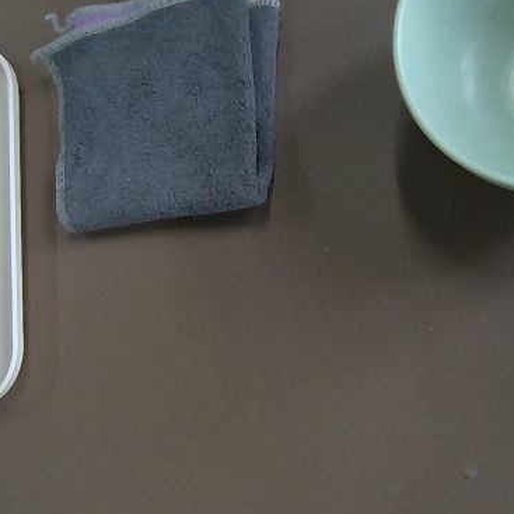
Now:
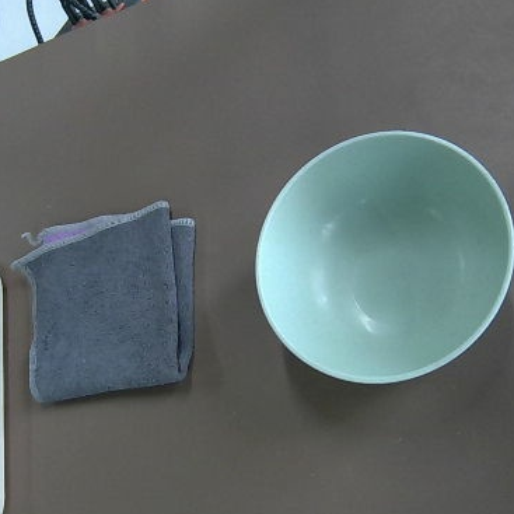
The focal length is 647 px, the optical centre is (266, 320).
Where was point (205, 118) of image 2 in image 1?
out of view
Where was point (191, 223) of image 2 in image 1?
[276, 3]
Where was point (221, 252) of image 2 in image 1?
[316, 43]
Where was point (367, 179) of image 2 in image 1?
out of view
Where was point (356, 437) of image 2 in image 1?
[492, 282]
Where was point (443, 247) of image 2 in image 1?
out of view
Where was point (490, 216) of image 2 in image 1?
out of view
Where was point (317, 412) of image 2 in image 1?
[440, 250]
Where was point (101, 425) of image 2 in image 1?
[148, 262]
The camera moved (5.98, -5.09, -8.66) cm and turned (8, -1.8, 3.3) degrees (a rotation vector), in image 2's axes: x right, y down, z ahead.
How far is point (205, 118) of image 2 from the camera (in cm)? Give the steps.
In image 1: out of view, so can't triangulate
Depth ≈ 46.0 cm
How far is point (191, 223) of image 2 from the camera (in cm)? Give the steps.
In image 1: (276, 3)
Lens distortion: small
Without the rotation = (276, 3) rotated by (-8, 1.8, -3.3) degrees = (280, 108)
Disparity in y = 108 - 223 = -115 px
Pixels from centre = 108 - 320 = -212 px
Depth = (focal length * move down - pixels from centre * move ahead) / disparity = (647 * (-5.09) - (-212) * (-8.66)) / (-115) = (-3293.23 - 1835.92) / (-115) = -5129.15 / (-115) = 44.6 cm
